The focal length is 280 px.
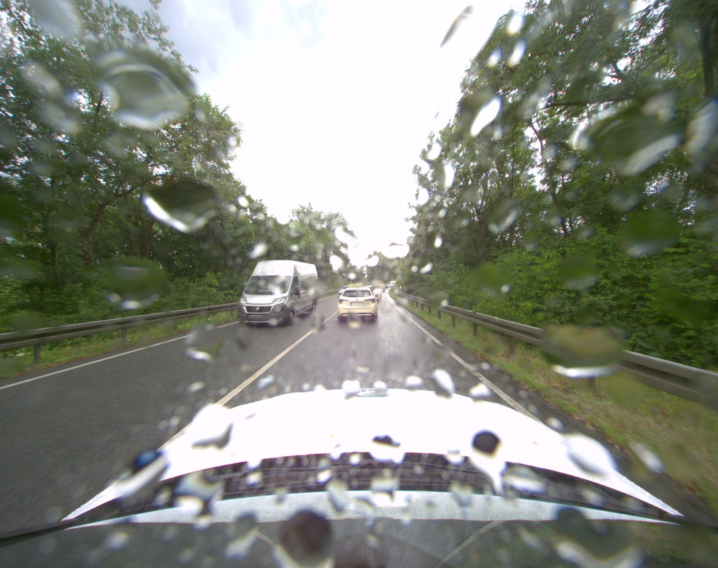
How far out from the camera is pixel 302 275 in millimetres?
12891

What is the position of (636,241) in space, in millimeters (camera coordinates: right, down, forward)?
(7307, -1096, 7144)

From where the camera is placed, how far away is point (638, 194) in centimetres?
942

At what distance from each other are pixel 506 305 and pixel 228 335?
8626 mm

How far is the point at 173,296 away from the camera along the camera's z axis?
1406cm

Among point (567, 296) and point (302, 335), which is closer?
point (567, 296)

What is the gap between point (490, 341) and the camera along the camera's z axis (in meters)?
6.91

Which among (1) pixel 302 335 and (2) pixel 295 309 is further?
(2) pixel 295 309

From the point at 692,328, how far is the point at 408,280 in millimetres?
24466

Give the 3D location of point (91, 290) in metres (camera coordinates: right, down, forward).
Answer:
(-8.92, 0.23, 9.33)

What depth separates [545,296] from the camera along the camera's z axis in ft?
21.6

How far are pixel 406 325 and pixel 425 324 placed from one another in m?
0.75

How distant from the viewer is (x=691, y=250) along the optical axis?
4.97m

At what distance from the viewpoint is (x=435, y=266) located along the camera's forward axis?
2404cm

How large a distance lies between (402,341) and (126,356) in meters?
6.46

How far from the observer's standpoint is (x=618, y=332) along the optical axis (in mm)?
5754

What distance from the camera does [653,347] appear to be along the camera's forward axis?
16.6 feet

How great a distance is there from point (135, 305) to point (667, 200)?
65.0 ft

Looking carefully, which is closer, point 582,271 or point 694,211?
point 694,211

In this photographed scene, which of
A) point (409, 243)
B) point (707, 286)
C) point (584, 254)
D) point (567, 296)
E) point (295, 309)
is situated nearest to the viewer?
point (707, 286)

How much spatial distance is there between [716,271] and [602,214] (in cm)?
601

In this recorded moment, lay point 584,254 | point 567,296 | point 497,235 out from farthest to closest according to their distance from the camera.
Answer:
point 497,235
point 584,254
point 567,296

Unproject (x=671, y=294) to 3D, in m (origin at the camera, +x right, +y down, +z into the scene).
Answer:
(5.43, 0.19, 4.71)
